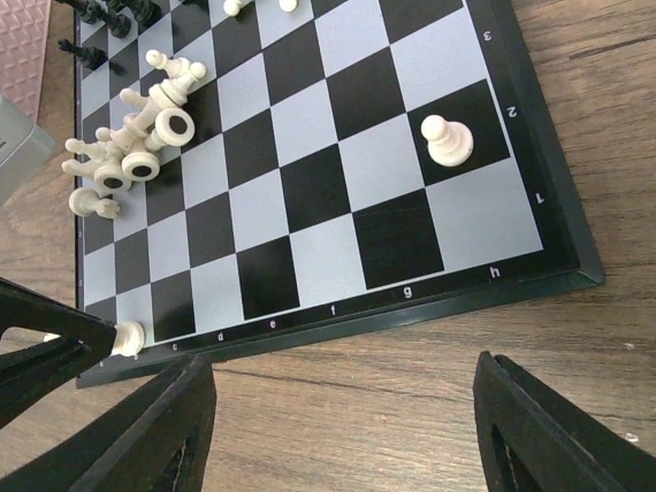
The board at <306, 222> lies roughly 4 in from the fingertips.
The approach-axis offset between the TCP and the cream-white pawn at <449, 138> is 3 in.
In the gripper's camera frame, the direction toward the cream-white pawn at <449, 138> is up.
